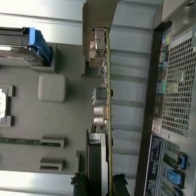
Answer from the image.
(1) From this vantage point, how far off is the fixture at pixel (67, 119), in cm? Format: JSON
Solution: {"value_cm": 40.2}
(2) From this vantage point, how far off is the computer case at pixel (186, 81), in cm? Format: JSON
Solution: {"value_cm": 28.9}
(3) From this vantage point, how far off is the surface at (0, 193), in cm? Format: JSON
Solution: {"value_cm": 40.3}
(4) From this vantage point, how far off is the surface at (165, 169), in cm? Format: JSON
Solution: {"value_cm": 37.2}
